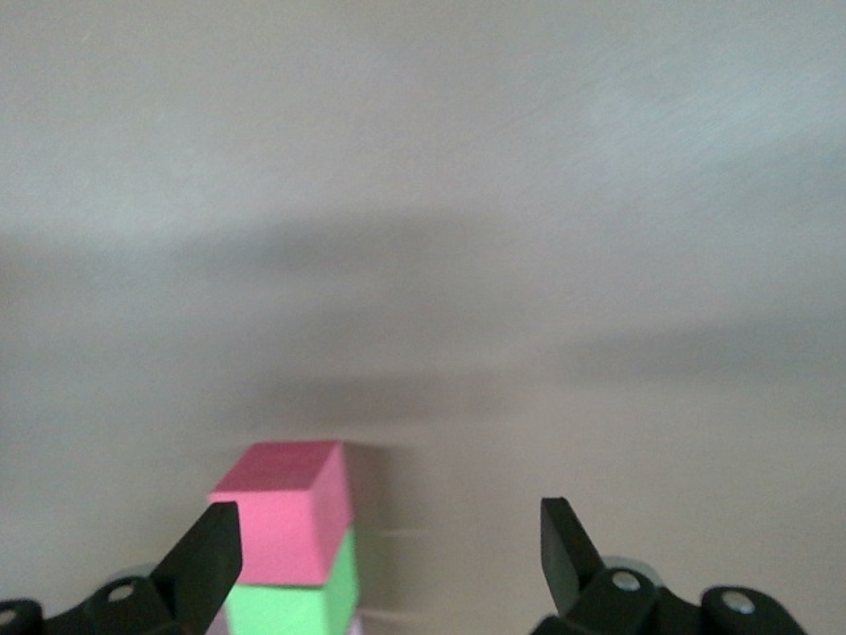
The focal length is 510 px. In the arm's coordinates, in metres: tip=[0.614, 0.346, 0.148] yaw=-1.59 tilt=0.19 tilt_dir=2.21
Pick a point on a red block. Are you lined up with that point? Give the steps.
Red block: at (284, 511)
Spot straight below the gripper: (443, 362)
Error right in the image ~ -0.079 m
Error up in the image ~ -0.067 m
Image right, in the arm's axes = (cos(yaw), sin(yaw)) = (cos(-1.59), sin(-1.59)) = (-0.019, -1.000)
Image up, in the arm's axes = (-sin(yaw), cos(yaw)) = (1.000, -0.019)
Move = error right * image right + error up * image up = -0.079 * (-0.019, -1.000) + (-0.067) * (1.000, -0.019) = (-0.065, 0.080) m
Goal = tip + move = (0.614, 0.346) + (-0.065, 0.080) = (0.549, 0.426) m
Distance to move = sqrt((-0.065)**2 + 0.080**2) = 0.103 m
Lined up (within 0.02 m)? 0.103 >= 0.02, so no
